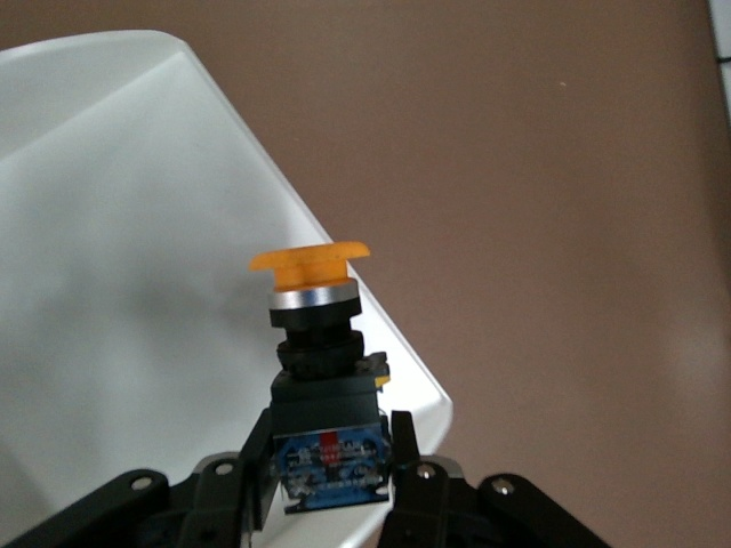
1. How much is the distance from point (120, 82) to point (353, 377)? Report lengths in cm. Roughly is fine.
22
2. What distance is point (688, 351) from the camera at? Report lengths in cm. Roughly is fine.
48
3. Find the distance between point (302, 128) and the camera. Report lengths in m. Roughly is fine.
0.43
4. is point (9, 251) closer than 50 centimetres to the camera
yes
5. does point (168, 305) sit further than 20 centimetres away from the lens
yes
